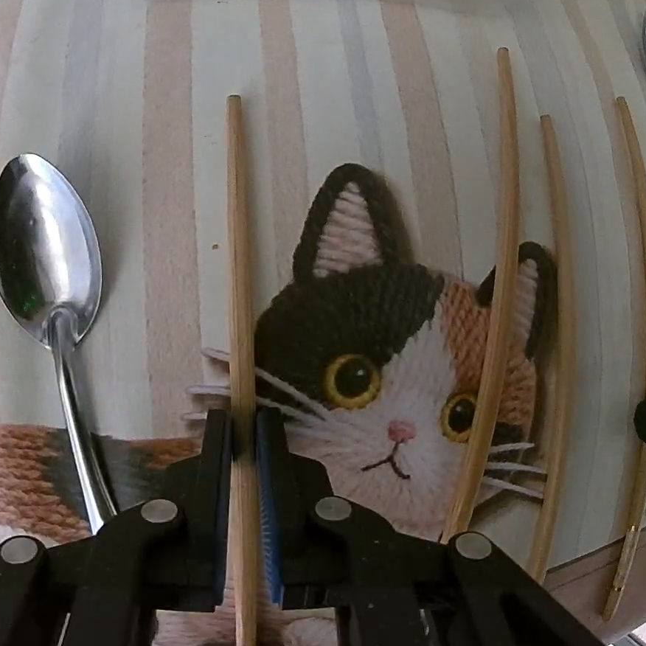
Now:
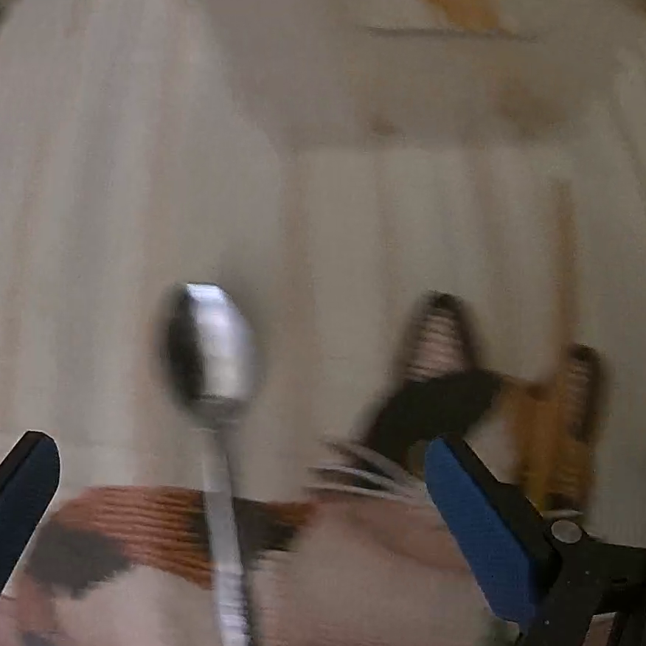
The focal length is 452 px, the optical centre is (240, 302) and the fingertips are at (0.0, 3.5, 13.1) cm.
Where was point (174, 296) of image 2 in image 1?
[5, 172]
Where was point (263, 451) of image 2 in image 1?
[128, 373]
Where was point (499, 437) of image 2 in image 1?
[432, 348]
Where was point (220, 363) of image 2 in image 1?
[54, 258]
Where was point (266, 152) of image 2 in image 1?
[134, 1]
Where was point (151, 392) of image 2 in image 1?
out of view
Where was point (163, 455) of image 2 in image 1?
[10, 383]
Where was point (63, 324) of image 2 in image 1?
out of view
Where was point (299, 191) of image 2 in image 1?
[173, 47]
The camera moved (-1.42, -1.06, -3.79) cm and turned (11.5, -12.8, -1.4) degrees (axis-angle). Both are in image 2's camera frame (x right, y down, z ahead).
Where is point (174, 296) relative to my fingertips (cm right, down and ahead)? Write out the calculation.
Match in image 1: (5, 172)
Lens distortion: too large to triangulate
Depth ≈ 17.9 cm
Right of the camera = (x - centre x) · depth / focal length = (174 - 240) · 17.9 / 452 = -2.6 cm
Down from the camera = (y - centre y) · depth / focal length = (296 - 302) · 17.9 / 452 = -0.2 cm
From the fingertips = (right, down, depth) - fingertips = (-2.6, -0.2, 17.9) - (0.0, 3.5, 13.1) = (-2.6, -3.7, 4.8) cm
Between the fingers? no
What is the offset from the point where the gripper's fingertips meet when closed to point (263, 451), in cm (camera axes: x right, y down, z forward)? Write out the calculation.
Match in image 1: (128, 373)
Lens distortion: too large to triangulate
Depth ≈ 15.7 cm
Right of the camera ≈ 0.8 cm
Down from the camera ≈ 5.4 cm
From the fingertips = (right, down, depth) - fingertips = (0.8, 5.4, 15.7) - (0.0, 3.5, 13.1) = (0.8, 1.9, 2.6) cm
Between the fingers? no
